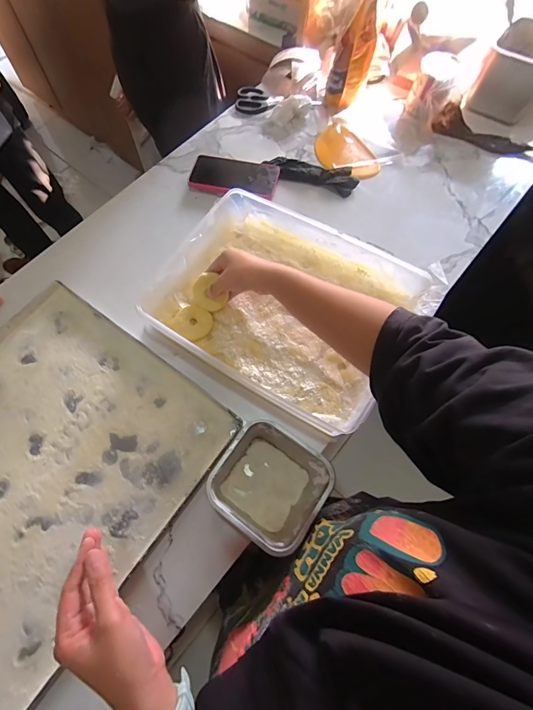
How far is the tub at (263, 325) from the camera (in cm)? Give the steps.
Edge pixels: (149, 293), (373, 405)
Actual size: about 39.3 cm
Apparent size = sqrt((373 - 149)^2 + (405 - 293)^2) = 250 px
Focal length: about 330 px
Distance = focal length * actual size / apparent size = 330 * 39.3 / 250 = 51.9 cm
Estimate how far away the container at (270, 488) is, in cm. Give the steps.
Edge pixels: (221, 457), (314, 520)
Actual size: about 14.1 cm
Apparent size = sqrt((314 - 221)^2 + (520 - 457)^2) = 112 px
Distance = focal length * actual size / apparent size = 330 * 14.1 / 112 = 41.5 cm
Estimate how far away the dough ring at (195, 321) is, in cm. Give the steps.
Edge pixels: (177, 312), (209, 333)
Actual size: about 6.1 cm
Apparent size = sqrt((209 - 177)^2 + (333 - 312)^2) = 38 px
Distance = focal length * actual size / apparent size = 330 * 6.1 / 38 = 53.0 cm
